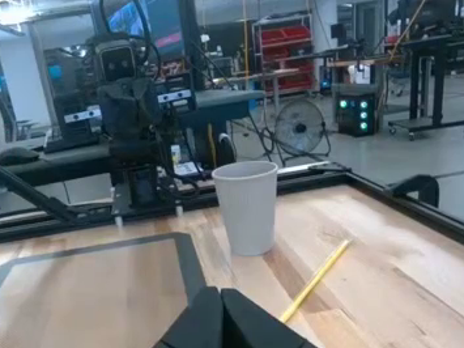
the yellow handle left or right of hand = right
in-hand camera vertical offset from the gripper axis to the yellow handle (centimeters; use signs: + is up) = -16.5
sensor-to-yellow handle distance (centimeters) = 42.7
